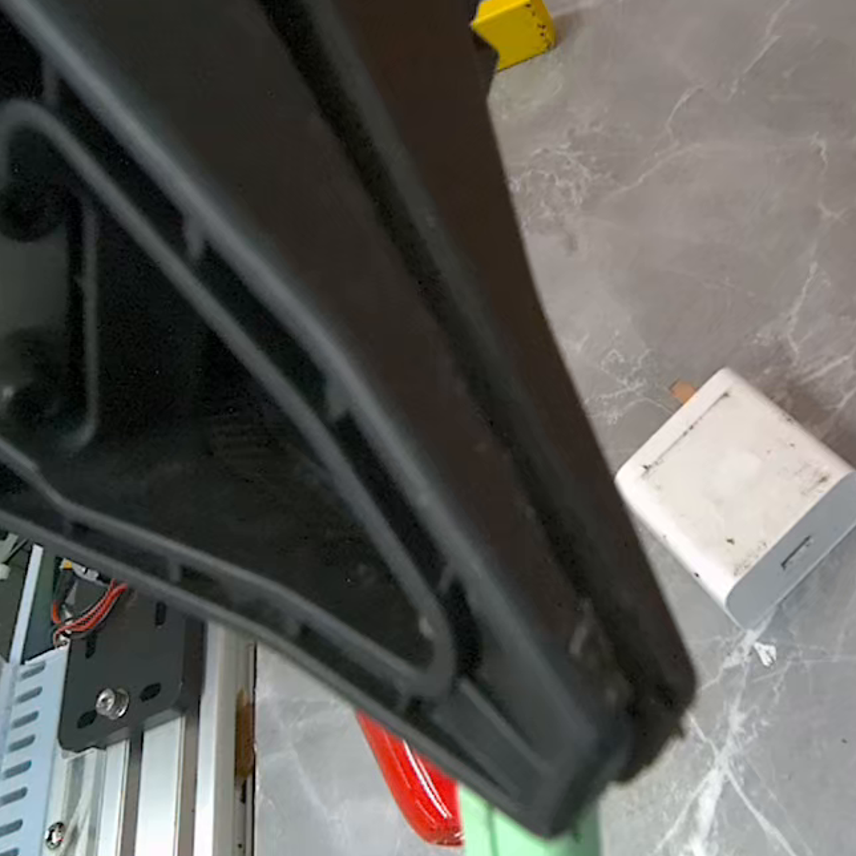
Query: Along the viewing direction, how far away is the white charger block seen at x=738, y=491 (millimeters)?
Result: 269
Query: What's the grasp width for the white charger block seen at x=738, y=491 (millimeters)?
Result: 62
